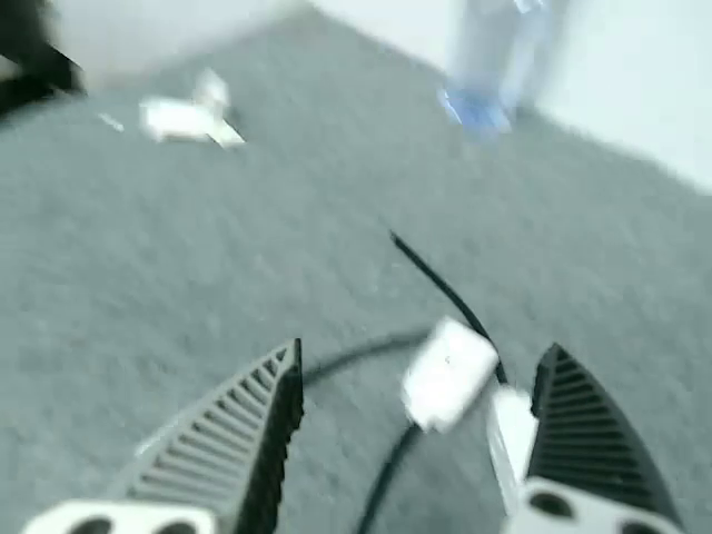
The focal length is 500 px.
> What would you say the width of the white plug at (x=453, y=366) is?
3.4cm
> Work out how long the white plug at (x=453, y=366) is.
5.5cm
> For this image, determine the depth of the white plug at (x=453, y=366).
24.7cm
